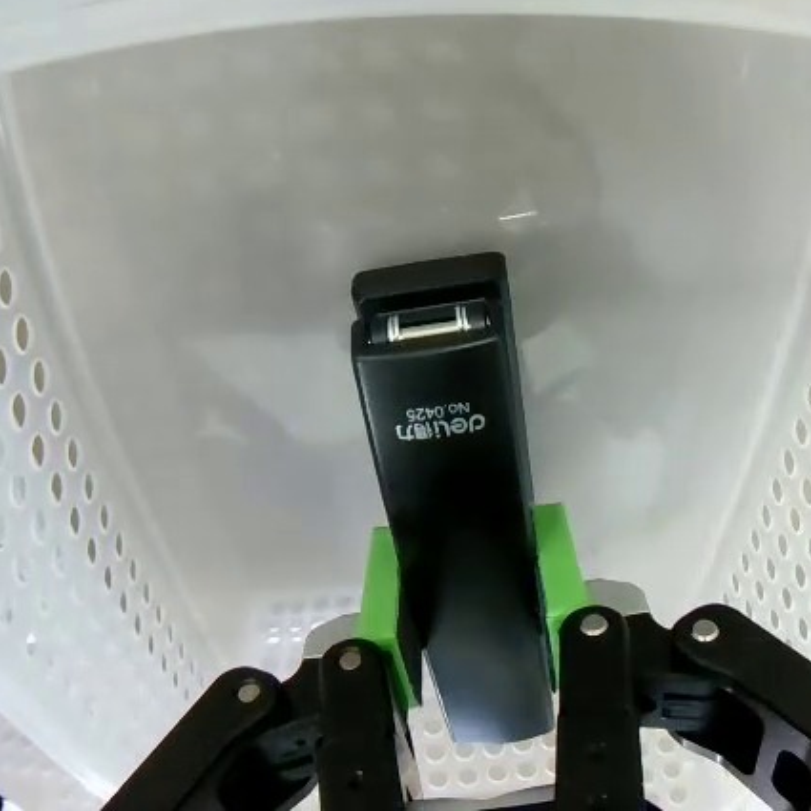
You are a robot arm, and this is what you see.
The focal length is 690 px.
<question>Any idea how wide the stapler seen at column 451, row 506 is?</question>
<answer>2.7 centimeters</answer>
